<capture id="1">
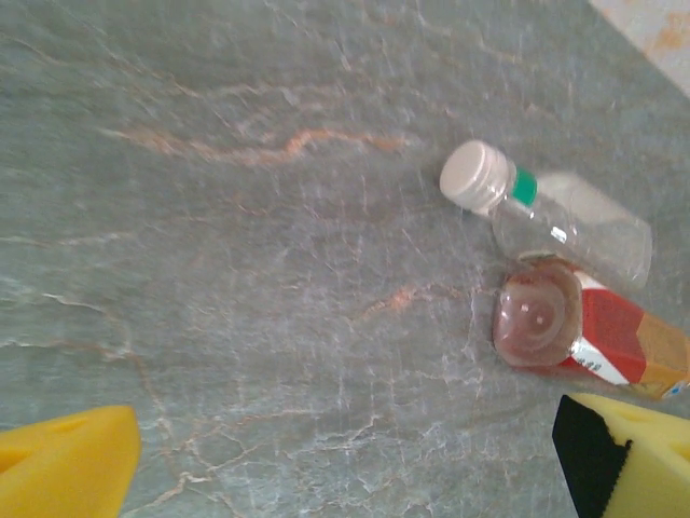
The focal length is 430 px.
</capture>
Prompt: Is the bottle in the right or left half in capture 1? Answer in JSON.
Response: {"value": "right"}

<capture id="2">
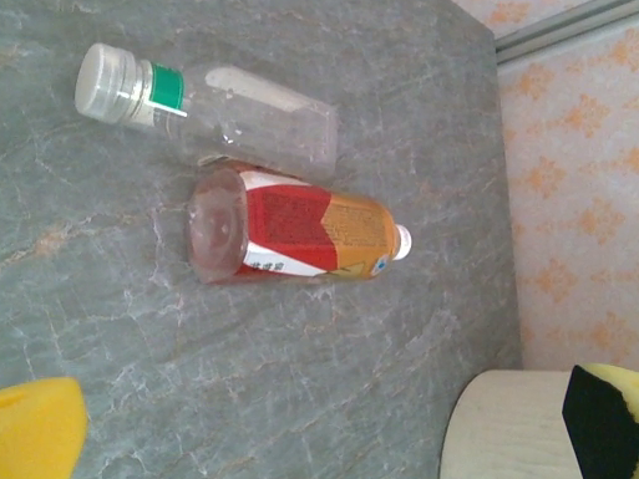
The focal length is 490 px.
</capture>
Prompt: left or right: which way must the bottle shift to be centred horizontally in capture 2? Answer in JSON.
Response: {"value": "right"}

